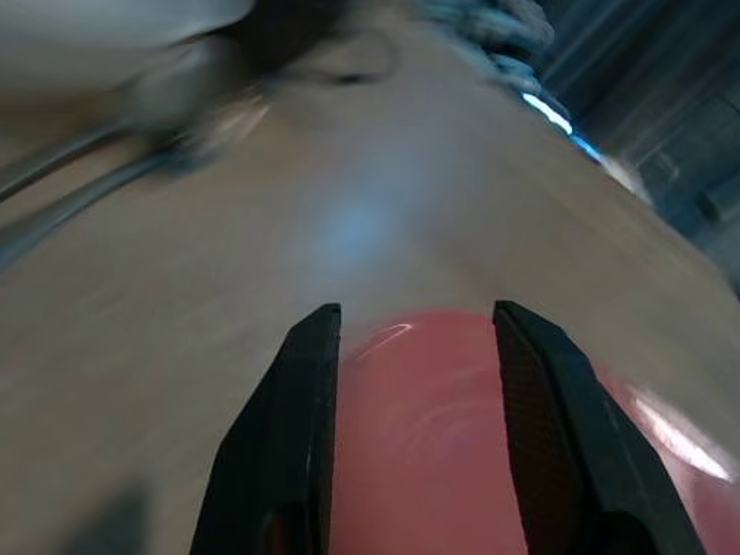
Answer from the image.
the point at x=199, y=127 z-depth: 23.8 centimetres.
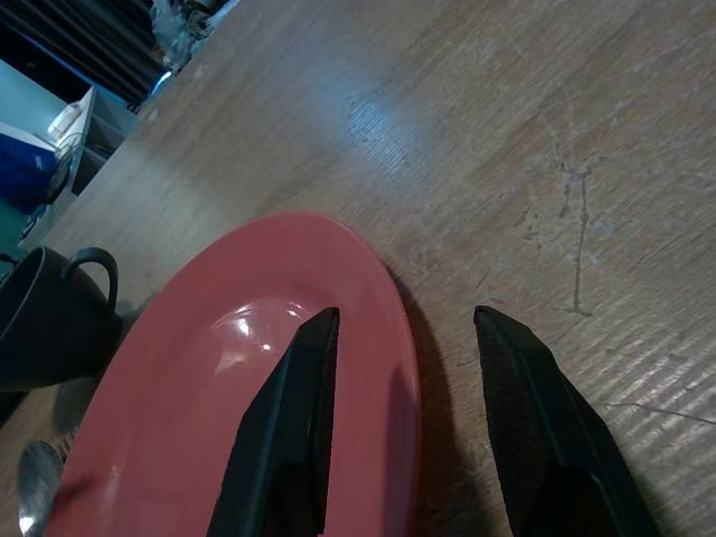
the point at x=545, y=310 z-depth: 12.1 centimetres.
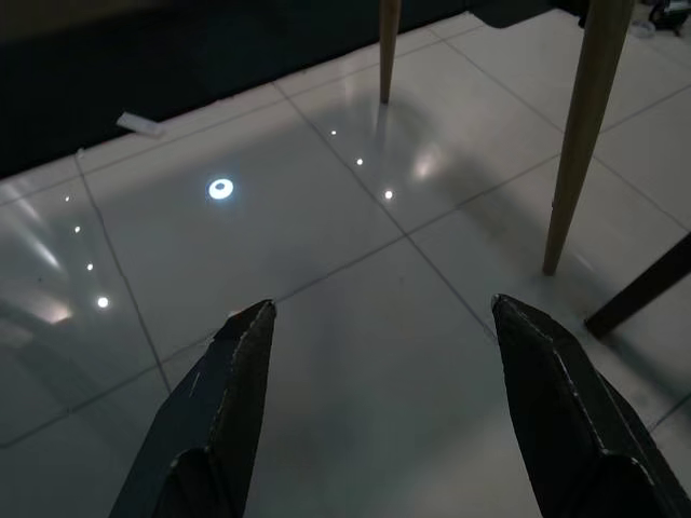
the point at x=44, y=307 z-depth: 87.7 centimetres.
